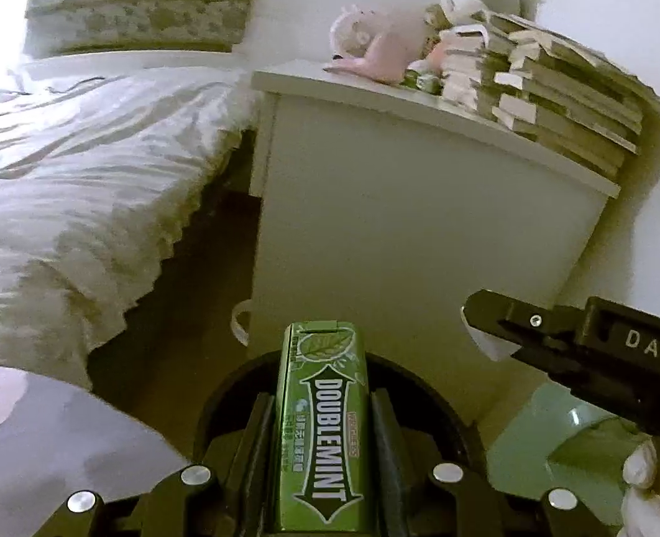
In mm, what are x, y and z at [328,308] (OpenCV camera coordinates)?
(-3, 69, 651)

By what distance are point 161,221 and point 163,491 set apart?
2.577 ft

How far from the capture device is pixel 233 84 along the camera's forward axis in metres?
1.261

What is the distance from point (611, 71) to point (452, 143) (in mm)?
272

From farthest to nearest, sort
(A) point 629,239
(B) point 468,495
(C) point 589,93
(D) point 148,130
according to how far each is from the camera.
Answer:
(D) point 148,130 > (A) point 629,239 > (C) point 589,93 > (B) point 468,495

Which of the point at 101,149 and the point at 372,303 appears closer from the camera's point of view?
the point at 372,303

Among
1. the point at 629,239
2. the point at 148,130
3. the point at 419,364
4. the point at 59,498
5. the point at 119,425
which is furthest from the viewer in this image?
the point at 148,130

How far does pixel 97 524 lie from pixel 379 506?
0.234 ft

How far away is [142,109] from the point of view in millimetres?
1120

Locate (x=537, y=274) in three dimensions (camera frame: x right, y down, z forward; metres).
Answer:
(0.371, 0.003, 0.615)

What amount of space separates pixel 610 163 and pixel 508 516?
25.56 inches

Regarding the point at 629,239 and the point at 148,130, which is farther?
the point at 148,130

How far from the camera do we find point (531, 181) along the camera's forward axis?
1.697 ft

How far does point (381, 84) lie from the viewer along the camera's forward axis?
2.143 feet

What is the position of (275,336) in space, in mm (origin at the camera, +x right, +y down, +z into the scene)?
(-101, 124, 686)

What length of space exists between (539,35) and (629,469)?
0.571 meters

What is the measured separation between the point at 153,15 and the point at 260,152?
144.2cm

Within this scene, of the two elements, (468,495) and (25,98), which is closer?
(468,495)

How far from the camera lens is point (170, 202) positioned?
31.58 inches

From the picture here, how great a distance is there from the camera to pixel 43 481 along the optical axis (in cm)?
16.1

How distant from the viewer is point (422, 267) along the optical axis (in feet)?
1.991

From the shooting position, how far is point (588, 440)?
243 mm

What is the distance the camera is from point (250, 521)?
0.229ft
